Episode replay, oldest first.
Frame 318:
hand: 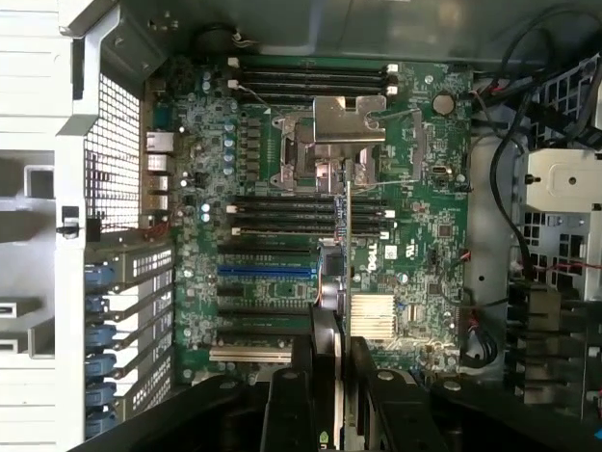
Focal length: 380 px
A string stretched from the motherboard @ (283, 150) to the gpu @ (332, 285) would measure 23 cm.
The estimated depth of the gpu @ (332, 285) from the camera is 15 cm.
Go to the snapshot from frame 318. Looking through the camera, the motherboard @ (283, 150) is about 36 cm away.
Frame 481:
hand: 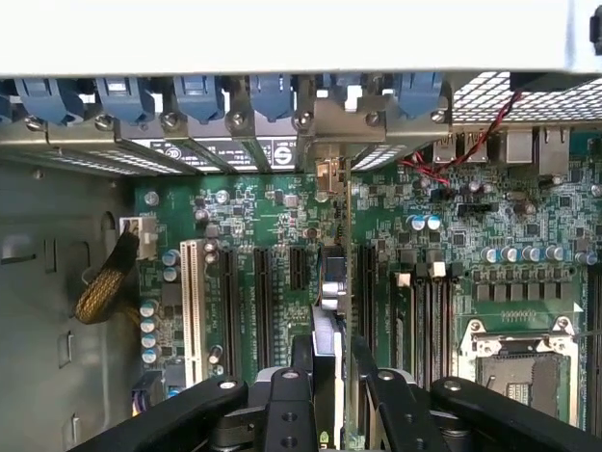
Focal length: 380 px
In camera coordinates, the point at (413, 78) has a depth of 10 cm.
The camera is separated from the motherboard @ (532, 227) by 23 cm.
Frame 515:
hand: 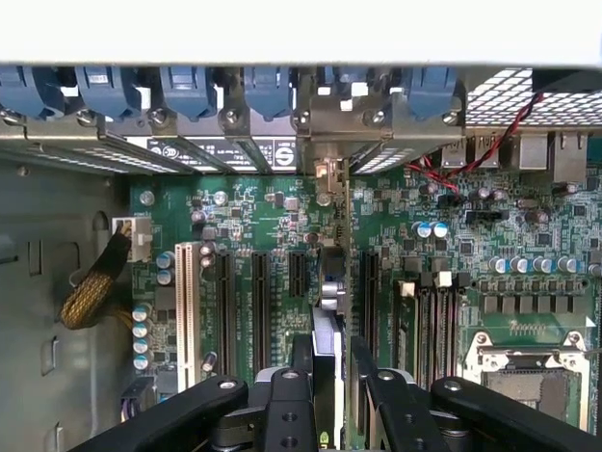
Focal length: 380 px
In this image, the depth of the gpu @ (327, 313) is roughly 15 cm.
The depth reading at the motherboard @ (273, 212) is 22 cm.
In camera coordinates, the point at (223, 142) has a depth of 12 cm.
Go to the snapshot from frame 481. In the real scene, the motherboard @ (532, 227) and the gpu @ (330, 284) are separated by 16 cm, point to point.
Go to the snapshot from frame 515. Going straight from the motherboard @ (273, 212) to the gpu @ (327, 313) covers 8 cm.
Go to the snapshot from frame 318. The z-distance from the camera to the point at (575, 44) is 31 cm.
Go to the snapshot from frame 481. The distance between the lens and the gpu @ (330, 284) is 15 cm.
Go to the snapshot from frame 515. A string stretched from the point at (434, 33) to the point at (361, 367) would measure 9 cm.
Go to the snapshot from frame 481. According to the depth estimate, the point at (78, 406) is 17 cm from the camera.
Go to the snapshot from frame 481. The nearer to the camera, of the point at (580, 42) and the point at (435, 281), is the point at (580, 42).
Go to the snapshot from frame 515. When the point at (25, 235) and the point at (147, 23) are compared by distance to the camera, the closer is the point at (147, 23).
